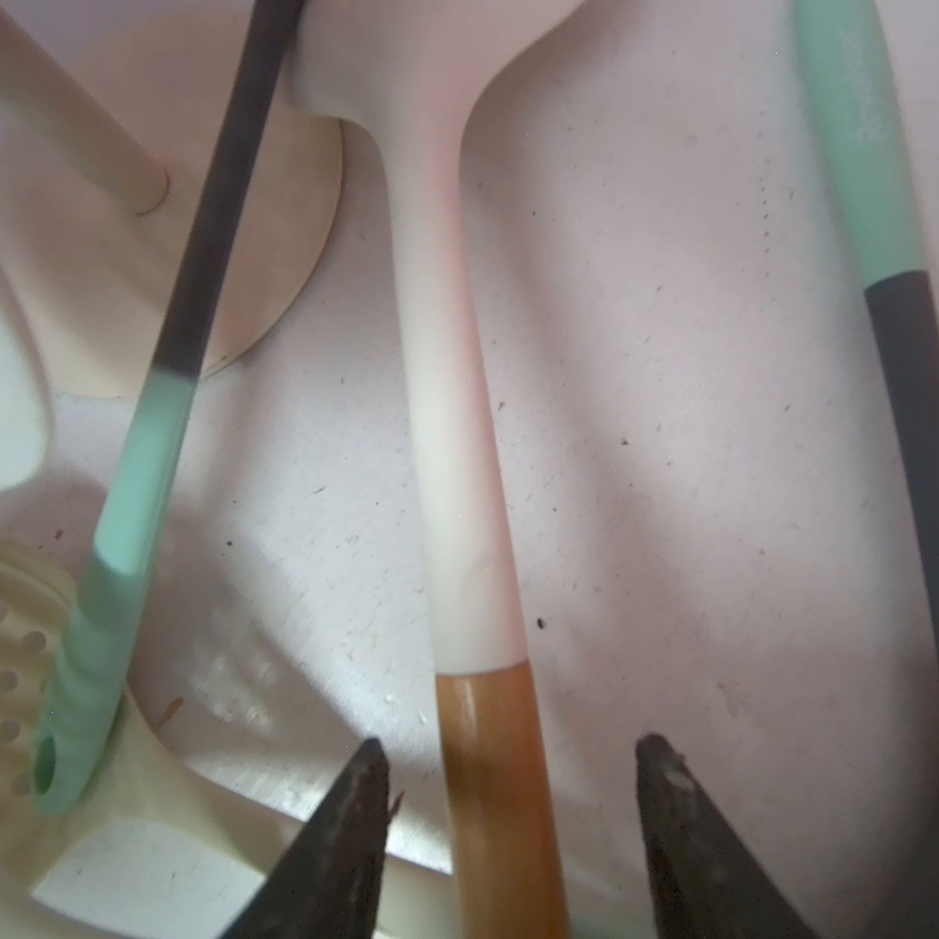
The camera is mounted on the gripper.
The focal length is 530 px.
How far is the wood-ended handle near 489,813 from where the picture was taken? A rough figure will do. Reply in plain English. Somewhere near 9 cm.
